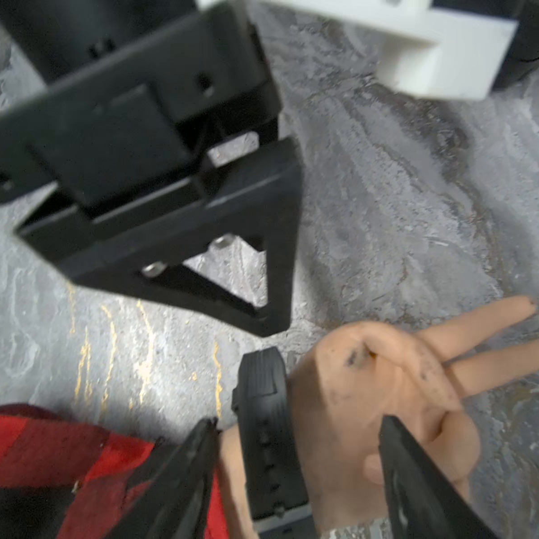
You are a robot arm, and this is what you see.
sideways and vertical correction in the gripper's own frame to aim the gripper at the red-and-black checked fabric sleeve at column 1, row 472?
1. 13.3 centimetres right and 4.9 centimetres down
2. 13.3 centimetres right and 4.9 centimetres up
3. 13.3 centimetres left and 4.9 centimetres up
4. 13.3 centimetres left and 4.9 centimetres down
4.

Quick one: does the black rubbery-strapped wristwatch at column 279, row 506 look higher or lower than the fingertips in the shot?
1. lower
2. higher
1.

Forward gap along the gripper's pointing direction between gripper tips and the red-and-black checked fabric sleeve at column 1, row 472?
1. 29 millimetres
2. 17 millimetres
2.

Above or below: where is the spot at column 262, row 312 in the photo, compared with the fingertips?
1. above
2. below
1.

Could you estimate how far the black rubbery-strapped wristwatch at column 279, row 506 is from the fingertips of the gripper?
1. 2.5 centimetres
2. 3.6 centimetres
2.

